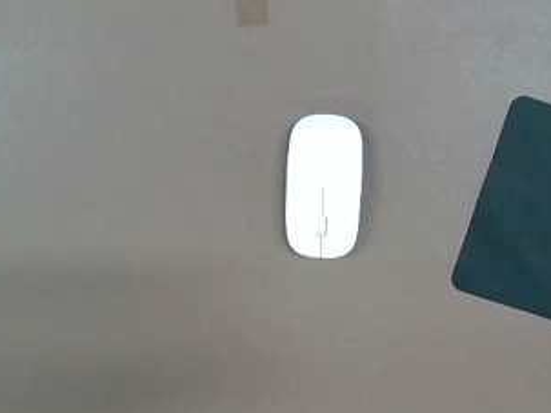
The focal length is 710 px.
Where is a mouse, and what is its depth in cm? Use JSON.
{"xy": [322, 171], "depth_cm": 54.6}
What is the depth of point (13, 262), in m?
0.57
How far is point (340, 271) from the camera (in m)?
0.57
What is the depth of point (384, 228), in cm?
56.9
